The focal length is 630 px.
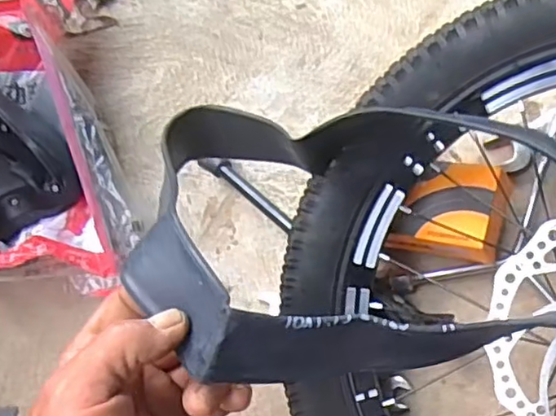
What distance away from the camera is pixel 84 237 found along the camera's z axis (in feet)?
2.05

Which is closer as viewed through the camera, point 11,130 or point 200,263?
point 200,263

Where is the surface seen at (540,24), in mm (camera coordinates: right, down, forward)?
(167, -116, 395)

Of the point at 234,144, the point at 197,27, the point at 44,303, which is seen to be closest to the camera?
the point at 234,144

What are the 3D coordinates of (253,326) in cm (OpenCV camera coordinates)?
(-1.1, 5.6, 29.4)

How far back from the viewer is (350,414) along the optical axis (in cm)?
42.6

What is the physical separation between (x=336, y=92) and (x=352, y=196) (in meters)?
0.19

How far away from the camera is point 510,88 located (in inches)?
16.28

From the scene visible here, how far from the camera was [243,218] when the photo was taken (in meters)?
0.59

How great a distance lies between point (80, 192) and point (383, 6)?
1.071ft

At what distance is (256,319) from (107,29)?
0.51 meters

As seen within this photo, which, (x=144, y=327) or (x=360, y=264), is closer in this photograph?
(x=144, y=327)

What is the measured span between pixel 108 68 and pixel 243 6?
0.490 ft

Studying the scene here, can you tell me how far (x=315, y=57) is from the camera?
0.62m

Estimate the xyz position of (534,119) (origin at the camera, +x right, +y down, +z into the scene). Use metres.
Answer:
(0.222, -0.078, 0.530)

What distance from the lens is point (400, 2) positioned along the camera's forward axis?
605 mm

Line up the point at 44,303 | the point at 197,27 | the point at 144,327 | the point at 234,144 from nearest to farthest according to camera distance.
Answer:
the point at 144,327, the point at 234,144, the point at 44,303, the point at 197,27

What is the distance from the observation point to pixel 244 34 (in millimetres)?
654

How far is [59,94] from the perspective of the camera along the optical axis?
23.99 inches

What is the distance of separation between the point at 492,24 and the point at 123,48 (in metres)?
0.41

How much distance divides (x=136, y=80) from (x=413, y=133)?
344mm

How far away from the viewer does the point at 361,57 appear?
601 millimetres

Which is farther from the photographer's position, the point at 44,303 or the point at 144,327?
the point at 44,303
